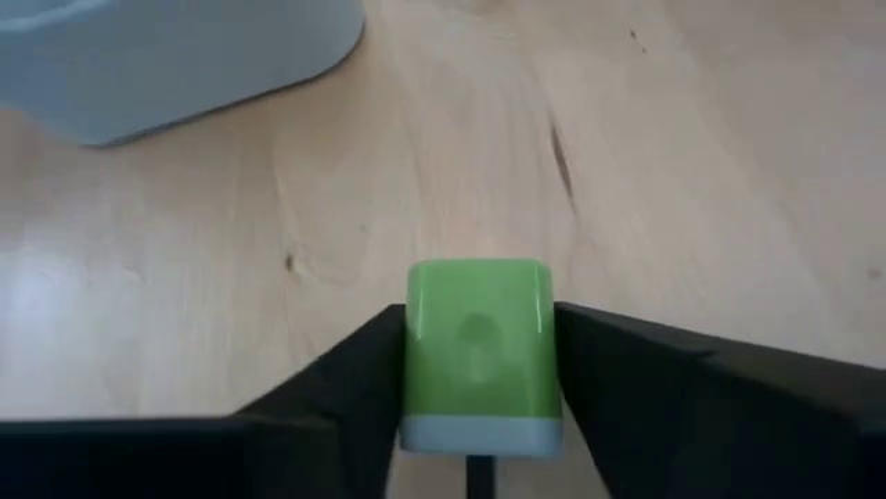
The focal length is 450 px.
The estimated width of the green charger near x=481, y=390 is 3.1 centimeters.
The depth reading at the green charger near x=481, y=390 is 8.8 centimeters.
